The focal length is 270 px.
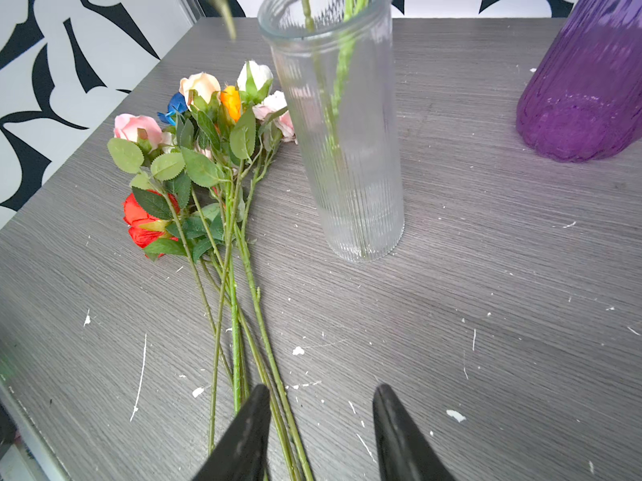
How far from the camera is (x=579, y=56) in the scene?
0.732 ft

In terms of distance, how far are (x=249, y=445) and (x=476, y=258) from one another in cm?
25.2

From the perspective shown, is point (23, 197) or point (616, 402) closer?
point (616, 402)

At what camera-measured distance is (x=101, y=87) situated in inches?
23.36

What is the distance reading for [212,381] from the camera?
265 millimetres

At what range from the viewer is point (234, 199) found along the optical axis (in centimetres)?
31.4

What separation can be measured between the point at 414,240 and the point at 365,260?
53 millimetres

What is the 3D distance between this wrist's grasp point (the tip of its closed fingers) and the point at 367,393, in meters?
0.155

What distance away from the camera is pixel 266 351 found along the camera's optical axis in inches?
10.38

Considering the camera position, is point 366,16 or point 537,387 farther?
point 537,387

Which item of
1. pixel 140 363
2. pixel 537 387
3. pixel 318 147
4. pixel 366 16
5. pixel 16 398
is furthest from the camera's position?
pixel 16 398

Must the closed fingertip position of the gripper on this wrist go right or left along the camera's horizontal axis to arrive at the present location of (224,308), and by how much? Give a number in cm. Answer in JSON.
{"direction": "left", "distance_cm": 10.5}

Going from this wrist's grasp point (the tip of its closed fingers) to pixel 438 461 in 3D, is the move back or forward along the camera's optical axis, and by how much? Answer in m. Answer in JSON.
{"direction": "back", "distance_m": 0.034}

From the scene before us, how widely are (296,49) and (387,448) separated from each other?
15.4 cm

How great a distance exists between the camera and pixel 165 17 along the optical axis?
2.155 ft

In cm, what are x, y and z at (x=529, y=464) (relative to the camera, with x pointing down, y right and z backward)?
(14.4, 14.4, -18.3)

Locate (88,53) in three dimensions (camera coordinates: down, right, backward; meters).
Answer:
(-0.358, -0.474, -0.560)

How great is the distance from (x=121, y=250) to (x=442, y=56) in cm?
52.6

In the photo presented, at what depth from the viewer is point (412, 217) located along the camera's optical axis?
0.949ft

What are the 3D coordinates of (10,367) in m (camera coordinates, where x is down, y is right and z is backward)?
(0.148, -0.385, -0.337)

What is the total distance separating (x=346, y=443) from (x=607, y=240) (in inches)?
10.84

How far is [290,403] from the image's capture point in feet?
0.781

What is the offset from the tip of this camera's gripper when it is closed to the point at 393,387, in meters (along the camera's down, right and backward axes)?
(0.064, 0.061, -0.129)

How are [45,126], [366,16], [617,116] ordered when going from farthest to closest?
1. [45,126]
2. [617,116]
3. [366,16]

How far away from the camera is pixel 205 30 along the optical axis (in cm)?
63.8

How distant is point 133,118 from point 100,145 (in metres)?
0.236

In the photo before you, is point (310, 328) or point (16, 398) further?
point (16, 398)
